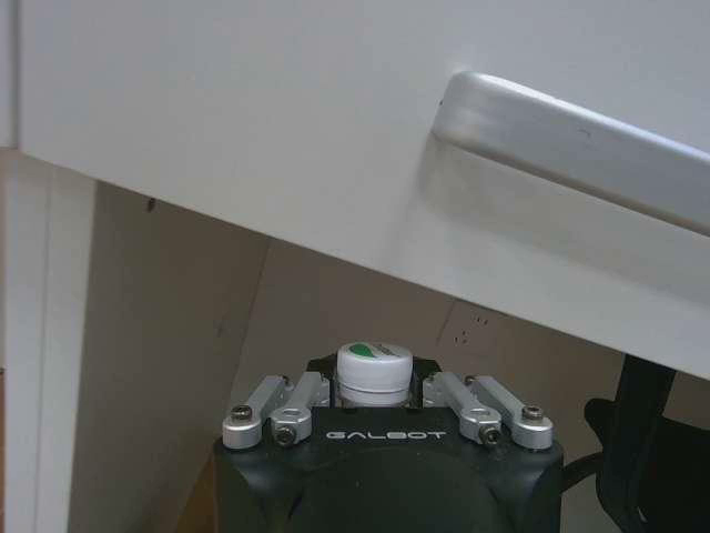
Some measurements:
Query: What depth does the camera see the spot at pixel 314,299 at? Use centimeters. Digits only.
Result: 70.4
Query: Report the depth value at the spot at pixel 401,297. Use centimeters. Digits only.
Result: 70.0
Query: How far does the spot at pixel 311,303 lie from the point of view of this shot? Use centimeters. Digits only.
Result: 70.6
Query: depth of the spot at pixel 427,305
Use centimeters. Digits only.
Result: 70.3
